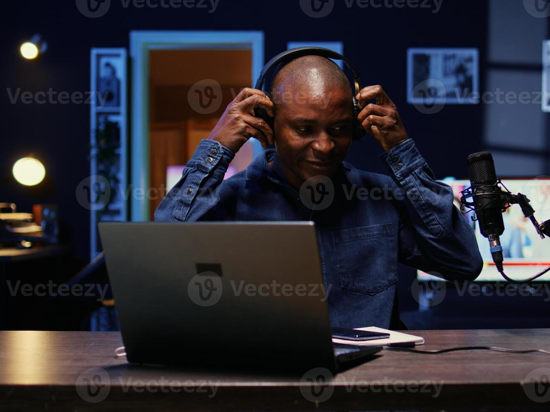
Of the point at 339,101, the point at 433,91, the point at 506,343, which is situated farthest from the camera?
the point at 433,91

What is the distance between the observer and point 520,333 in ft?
4.04

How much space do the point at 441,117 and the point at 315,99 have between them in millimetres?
3134

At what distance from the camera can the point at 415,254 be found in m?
1.62

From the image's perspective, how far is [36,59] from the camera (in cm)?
459

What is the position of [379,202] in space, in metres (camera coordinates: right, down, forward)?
(0.28, -0.01, 1.65)

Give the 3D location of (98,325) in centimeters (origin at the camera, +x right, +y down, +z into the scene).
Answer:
(-83, 56, 295)

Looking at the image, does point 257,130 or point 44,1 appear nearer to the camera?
point 257,130

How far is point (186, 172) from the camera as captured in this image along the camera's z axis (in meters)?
1.50

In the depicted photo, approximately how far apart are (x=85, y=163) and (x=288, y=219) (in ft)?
10.8

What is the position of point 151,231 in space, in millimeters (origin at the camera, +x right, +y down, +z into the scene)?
(-179, 37, 909)

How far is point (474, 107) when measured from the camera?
4.36 metres

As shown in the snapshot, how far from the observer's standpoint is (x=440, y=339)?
3.89ft

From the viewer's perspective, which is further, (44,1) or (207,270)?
(44,1)

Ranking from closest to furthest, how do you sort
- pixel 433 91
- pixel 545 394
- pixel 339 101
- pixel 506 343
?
pixel 545 394 → pixel 506 343 → pixel 339 101 → pixel 433 91

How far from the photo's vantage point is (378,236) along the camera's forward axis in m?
1.60

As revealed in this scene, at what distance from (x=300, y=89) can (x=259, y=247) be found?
713 millimetres

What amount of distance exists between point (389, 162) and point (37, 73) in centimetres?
381

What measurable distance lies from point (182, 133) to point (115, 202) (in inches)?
126

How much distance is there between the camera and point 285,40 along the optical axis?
442cm

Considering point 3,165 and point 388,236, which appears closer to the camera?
point 388,236

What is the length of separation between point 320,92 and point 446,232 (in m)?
0.46

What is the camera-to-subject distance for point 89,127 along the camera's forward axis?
4.58 m
